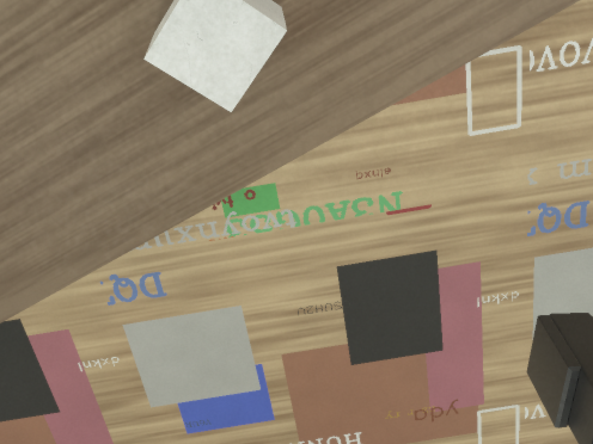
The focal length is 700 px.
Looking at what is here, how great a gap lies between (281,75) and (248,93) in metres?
0.01

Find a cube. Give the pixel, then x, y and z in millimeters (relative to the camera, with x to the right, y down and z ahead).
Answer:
(216, 34), at (-24, -58, 213)

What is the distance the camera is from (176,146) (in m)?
0.27

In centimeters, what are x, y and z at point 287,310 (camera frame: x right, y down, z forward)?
(-0.4, 3.9, 30.9)

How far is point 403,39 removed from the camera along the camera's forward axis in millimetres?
251

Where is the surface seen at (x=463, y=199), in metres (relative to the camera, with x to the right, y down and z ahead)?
(0.068, -0.009, 0.288)

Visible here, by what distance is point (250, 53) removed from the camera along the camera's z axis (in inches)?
8.55

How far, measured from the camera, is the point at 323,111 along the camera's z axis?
26.3cm

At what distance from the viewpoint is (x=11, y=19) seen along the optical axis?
0.24m

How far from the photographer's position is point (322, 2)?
24.3 centimetres

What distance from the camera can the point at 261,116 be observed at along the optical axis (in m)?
0.26

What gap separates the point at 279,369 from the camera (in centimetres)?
32.5
